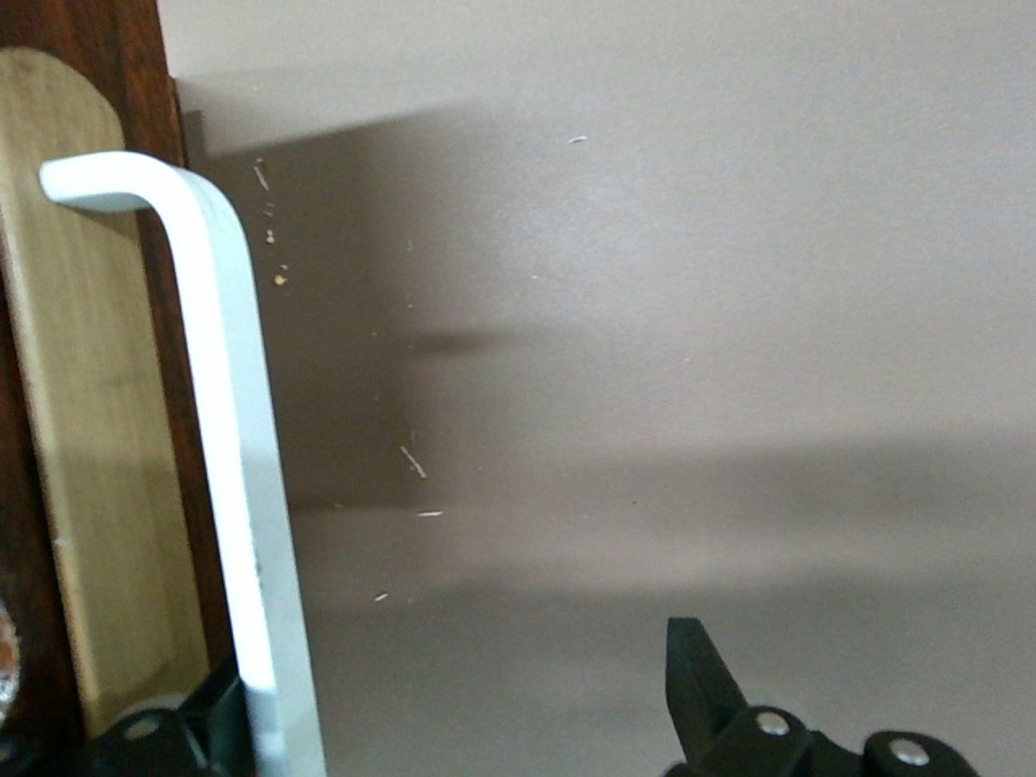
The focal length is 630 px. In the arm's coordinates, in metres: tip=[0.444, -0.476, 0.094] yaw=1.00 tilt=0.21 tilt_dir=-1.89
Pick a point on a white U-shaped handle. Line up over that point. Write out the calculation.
White U-shaped handle: pixel (109, 182)
Going straight down, the gripper lands at: (549, 508)
Offset right in the image ≈ -0.058 m
Offset up in the image ≈ 0.109 m
Image right, in the arm's axes = (cos(yaw), sin(yaw)) = (cos(1.00), sin(1.00)) = (0.540, 0.841)
Image up, in the arm's axes = (-sin(yaw), cos(yaw)) = (-0.841, 0.540)
Move = offset right · image right + offset up · image up = -0.058 · (0.540, 0.841) + 0.109 · (-0.841, 0.540) = (-0.123, 0.010) m
Target = tip + move = (0.444, -0.476) + (-0.123, 0.010) = (0.321, -0.466) m
Length of the move = √((-0.123)² + 0.010²) = 0.123 m
Lined up already (within 0.02 m)? 0.123 ≥ 0.02, so no
